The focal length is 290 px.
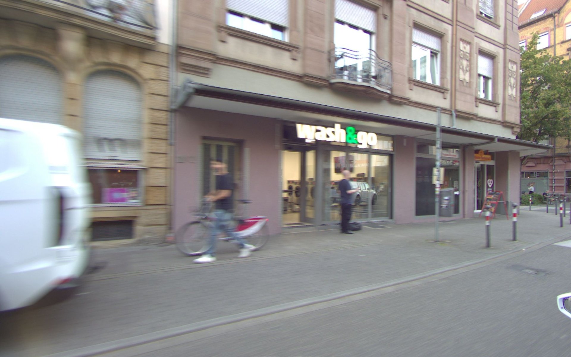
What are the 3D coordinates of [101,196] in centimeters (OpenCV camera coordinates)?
(-385, 32, 606)

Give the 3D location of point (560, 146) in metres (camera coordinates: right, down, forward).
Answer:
(27.52, -3.32, 29.53)

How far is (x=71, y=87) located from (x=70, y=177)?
3.88 meters

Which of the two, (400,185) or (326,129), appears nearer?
(326,129)

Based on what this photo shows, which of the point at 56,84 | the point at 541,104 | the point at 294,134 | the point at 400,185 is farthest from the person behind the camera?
the point at 541,104

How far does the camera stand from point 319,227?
8550 mm

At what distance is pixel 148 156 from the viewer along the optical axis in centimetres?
639

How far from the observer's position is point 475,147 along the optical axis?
44.7 feet

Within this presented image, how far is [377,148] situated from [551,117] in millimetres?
24652

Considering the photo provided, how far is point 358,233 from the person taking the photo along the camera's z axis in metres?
7.74

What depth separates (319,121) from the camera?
8.35m

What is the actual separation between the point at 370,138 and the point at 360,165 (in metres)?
3.46

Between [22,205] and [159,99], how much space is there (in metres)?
4.54

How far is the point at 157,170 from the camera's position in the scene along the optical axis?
651 centimetres

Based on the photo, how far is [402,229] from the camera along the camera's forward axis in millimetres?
8537

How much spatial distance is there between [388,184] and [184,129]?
691 centimetres

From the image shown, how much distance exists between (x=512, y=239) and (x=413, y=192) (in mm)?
3470

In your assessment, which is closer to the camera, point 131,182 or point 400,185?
point 131,182

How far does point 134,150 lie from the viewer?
6.51m

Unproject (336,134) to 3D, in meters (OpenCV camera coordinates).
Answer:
(1.36, -1.25, 8.21)

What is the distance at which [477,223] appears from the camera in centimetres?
1011

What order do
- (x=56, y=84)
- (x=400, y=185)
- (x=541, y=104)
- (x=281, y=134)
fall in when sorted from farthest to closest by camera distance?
1. (x=541, y=104)
2. (x=400, y=185)
3. (x=281, y=134)
4. (x=56, y=84)

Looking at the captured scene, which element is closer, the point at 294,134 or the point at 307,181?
the point at 294,134
